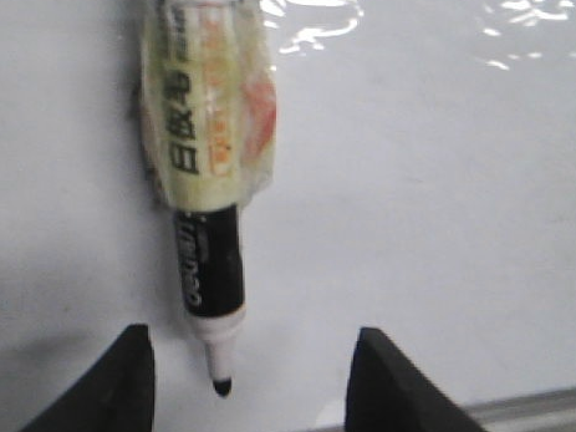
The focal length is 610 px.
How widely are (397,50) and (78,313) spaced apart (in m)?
0.102

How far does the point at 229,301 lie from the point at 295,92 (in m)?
0.051

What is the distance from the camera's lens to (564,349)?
0.681 ft

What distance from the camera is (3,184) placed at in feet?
0.444

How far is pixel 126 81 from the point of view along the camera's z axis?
0.133 metres

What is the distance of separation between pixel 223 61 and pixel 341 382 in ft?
0.367

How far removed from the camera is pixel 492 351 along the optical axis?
0.652ft

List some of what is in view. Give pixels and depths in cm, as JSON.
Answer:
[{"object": "taped marker", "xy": [200, 158], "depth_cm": 12.0}]

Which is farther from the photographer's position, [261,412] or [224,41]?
[261,412]

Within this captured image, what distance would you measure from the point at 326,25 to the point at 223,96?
38mm

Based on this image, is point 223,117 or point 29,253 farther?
point 29,253

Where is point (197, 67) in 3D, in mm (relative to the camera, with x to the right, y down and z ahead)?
(-17, -27, 111)

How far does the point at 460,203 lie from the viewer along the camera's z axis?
0.562 ft

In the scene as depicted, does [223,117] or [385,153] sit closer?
[223,117]

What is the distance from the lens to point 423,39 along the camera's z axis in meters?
0.148

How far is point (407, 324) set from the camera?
185 millimetres

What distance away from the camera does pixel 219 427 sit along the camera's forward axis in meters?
0.183

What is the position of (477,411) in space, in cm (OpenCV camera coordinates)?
(6.2, 6.4, 20.9)
